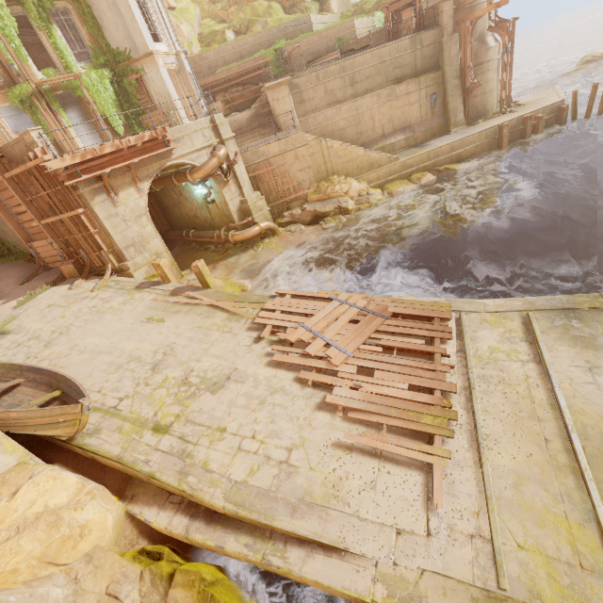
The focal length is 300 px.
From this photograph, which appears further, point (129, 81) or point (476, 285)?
point (129, 81)

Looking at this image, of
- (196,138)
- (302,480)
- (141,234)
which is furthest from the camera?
(196,138)

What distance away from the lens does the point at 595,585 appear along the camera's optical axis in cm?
372

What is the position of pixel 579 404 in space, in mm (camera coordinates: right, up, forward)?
(5104, -1891, 5527)

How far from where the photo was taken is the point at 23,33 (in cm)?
1988

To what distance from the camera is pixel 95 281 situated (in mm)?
12531

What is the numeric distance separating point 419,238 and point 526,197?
5.56 m

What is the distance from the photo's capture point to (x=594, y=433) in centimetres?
508

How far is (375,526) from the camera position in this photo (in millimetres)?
4559

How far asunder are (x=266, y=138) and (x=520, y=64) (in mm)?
85684

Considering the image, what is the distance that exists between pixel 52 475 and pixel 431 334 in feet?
27.7

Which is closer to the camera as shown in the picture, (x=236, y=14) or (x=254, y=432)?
(x=254, y=432)

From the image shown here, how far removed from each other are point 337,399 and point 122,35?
2558 cm

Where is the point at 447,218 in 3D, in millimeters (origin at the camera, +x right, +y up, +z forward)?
(6876, 3939, 14242)

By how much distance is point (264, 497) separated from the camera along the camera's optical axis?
5.19 meters

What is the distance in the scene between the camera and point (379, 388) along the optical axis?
6449mm

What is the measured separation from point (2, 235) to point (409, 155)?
22431mm

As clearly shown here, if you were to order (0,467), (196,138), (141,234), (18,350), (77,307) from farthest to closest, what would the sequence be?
1. (196,138)
2. (141,234)
3. (77,307)
4. (18,350)
5. (0,467)

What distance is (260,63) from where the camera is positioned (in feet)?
75.4

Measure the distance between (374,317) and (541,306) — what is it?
4.14 metres

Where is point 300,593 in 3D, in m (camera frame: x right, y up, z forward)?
(-0.02, -4.82, 4.99)

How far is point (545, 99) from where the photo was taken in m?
20.5

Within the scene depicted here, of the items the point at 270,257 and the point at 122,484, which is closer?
the point at 122,484
